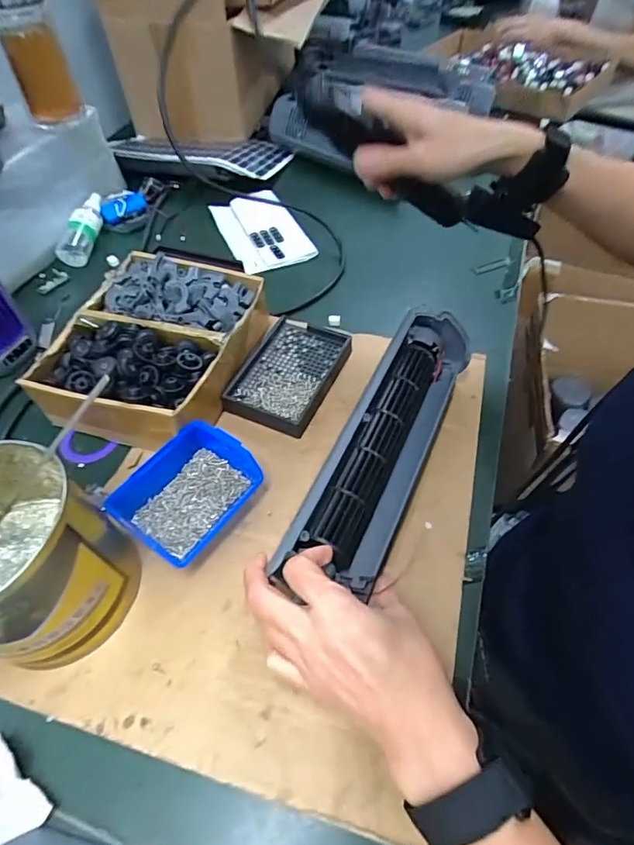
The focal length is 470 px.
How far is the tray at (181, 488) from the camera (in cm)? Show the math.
Edge pixels: (137, 540), (238, 440)
Real size parallel to the image plane ≈ 12.4 cm
Size in pixels = √((238 − 137)² + (540 − 440)²) = 142 px
Distance from the camera = focal length × real size ÷ size in pixels = 470 × 12.4 ÷ 142 = 41.0 cm
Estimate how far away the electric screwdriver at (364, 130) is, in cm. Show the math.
Edge pixels: (300, 79), (458, 224)
Real size parallel to the image plane ≈ 20.0 cm
Size in pixels = √((458 − 300)² + (224 − 79)²) = 214 px
Distance from the camera = focal length × real size ÷ size in pixels = 470 × 20.0 ÷ 214 = 43.9 cm
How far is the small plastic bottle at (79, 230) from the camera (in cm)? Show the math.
Edge pixels: (96, 193), (67, 266)
Real size parallel to the image plane ≈ 11.7 cm
Size in pixels = √((96 − 67)² + (266 − 193)²) = 79 px
Distance from the camera = focal length × real size ÷ size in pixels = 470 × 11.7 ÷ 79 = 69.6 cm
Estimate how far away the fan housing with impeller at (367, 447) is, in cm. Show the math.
Edge pixels: (443, 313), (287, 593)
Real size parallel to the image plane ≈ 27.8 cm
Size in pixels = √((443 − 287)² + (593 − 313)²) = 321 px
Distance from the camera = focal length × real size ÷ size in pixels = 470 × 27.8 ÷ 321 = 40.7 cm
